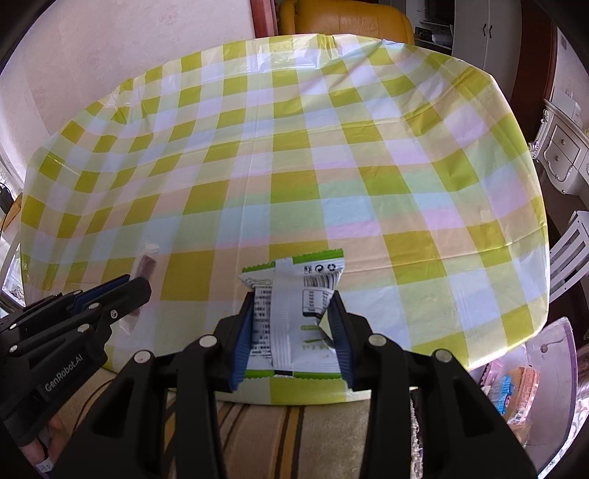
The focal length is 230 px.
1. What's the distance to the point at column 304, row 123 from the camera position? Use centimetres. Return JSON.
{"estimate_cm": 35.0}
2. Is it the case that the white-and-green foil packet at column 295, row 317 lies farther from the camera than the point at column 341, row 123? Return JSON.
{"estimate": false}
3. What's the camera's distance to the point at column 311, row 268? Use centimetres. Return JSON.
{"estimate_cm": 11.2}
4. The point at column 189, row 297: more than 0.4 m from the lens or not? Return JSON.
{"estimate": false}
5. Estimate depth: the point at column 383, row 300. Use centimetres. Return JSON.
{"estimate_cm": 17.6}
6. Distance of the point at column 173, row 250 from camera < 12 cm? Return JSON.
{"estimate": false}
